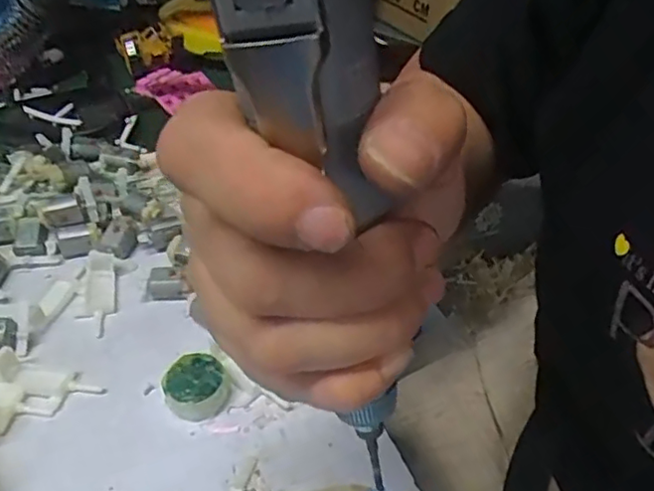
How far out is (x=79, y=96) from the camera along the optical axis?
22.09 inches

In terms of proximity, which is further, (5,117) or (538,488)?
(5,117)

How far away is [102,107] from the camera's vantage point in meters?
0.547

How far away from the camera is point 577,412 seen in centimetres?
32.0

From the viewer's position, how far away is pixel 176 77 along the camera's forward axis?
2.007 ft

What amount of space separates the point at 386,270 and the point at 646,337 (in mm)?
111

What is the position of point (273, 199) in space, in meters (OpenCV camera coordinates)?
(-0.011, -0.009, 0.122)

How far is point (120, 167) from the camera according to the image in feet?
1.515

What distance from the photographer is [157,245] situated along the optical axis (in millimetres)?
425

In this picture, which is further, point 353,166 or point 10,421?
point 10,421

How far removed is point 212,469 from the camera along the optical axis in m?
0.302

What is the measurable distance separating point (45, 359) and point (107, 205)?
130 millimetres

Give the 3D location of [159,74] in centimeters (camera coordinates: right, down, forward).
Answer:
(-16.9, -17.3, 62.2)

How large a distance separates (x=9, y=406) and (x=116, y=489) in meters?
0.078

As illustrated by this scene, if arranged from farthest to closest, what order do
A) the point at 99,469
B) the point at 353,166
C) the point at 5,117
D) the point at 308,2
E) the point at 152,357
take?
the point at 5,117
the point at 152,357
the point at 99,469
the point at 353,166
the point at 308,2

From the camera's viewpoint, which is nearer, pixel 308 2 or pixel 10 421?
pixel 308 2

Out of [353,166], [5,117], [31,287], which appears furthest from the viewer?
[5,117]

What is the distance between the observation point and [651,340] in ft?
0.657

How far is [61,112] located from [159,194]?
0.137 meters

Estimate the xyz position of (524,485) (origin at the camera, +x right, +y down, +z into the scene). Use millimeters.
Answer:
(106, 129, 333)

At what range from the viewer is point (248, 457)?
1.004ft

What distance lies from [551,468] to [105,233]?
1.016 ft

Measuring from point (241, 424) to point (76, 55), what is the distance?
495mm
